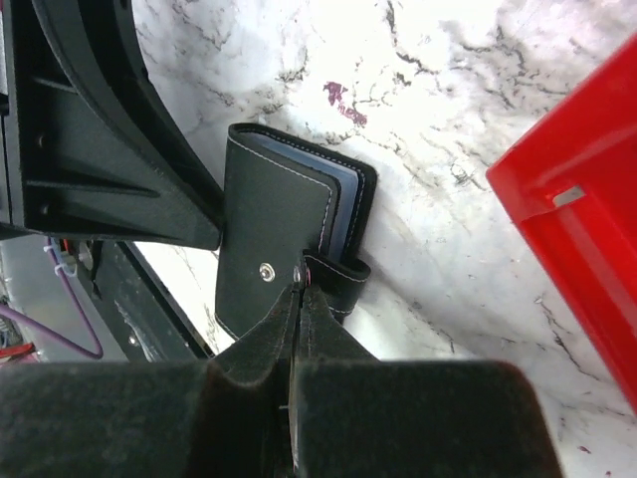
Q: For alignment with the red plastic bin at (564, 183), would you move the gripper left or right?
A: Right
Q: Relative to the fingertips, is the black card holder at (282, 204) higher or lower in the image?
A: Higher
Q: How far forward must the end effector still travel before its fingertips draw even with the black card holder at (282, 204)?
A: 0.032m
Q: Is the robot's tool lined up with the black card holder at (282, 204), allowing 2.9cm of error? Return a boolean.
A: True
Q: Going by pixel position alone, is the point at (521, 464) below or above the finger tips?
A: Below
